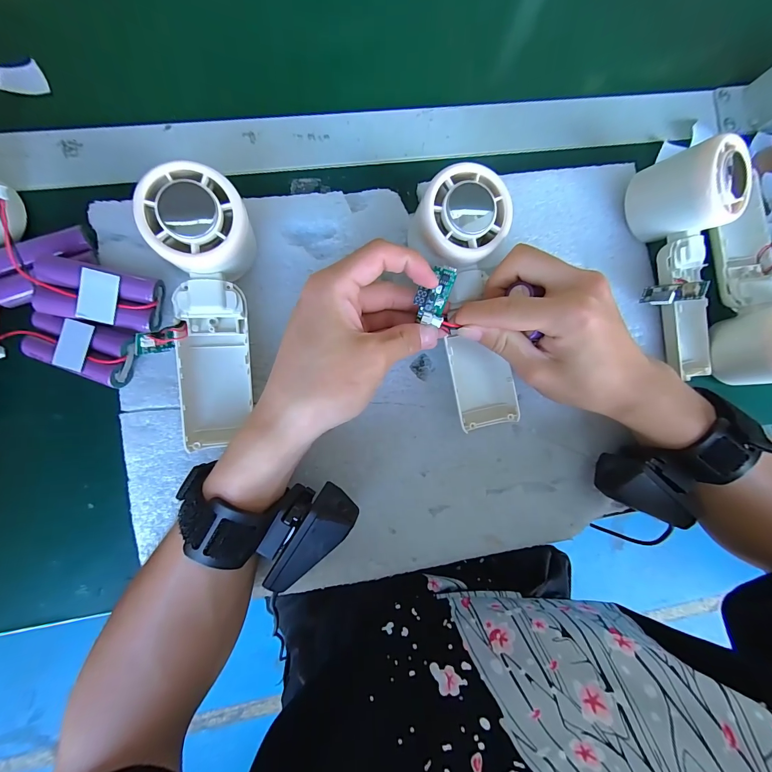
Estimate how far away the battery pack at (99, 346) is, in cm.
22.5
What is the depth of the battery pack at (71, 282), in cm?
21.8
